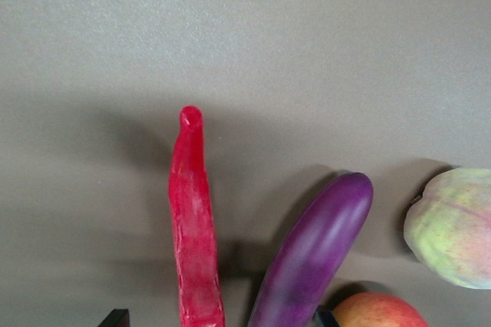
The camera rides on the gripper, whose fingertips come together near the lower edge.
Seen from my wrist camera, is the red chili pepper above or below my line, and how far?
[A] 3.2 cm up
[B] 3.2 cm down

A

Must the jaws be moved left so they line up with the red chili pepper?
[A] Yes
[B] No

A

to get to the slim purple eggplant, which way does the gripper go and how far on each axis
[A] 4.8 cm to the right, then 0.8 cm up, then 2.6 cm forward
[B] 4.8 cm to the left, then 0.8 cm up, then 2.6 cm forward

A

depth of the red chili pepper
[A] 2.2 cm
[B] 4.5 cm
[C] 9.2 cm
[D] 18.7 cm

D

